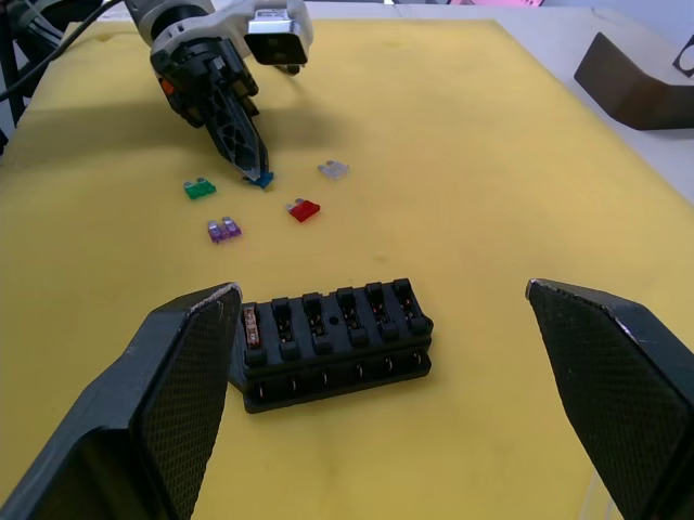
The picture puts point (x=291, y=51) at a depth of 32.3 centimeters.
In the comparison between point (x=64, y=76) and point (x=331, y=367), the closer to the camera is point (x=331, y=367).
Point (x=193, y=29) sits 30.0 centimeters from the camera.
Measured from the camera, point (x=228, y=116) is 30.7 centimeters away.
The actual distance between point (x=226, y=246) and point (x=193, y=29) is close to 16.2 centimeters.
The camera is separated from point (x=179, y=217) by 27.9 centimeters.
